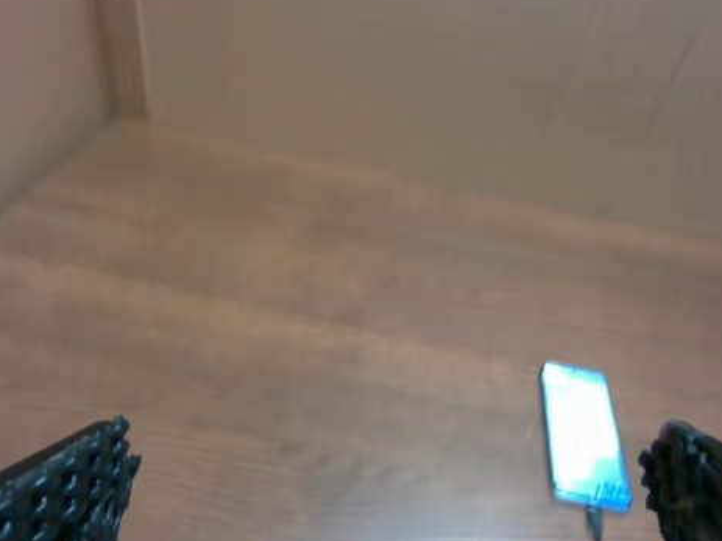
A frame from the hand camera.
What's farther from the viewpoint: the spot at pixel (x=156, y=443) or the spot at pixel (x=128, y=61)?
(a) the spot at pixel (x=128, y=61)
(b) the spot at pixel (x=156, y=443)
a

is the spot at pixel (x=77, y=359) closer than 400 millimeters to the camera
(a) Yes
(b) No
b

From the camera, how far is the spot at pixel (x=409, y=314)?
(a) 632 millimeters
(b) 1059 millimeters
a

